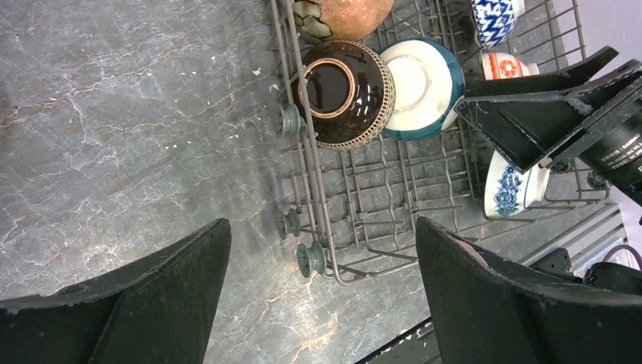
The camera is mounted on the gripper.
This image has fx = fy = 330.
* **real distance the point at 512,91 to the point at 511,304 (cm):** 33
* **Euclidean distance the point at 402,196 to the point at 111,252 (cm):** 32
* **depth at the point at 512,91 (cm):** 34
* **nearer of the point at 108,87 and the point at 402,196:** point at 108,87
* **farther item, the point at 575,209 vs the point at 371,86:** point at 575,209
* **the point at 111,252 or the point at 511,304 in front:** point at 511,304
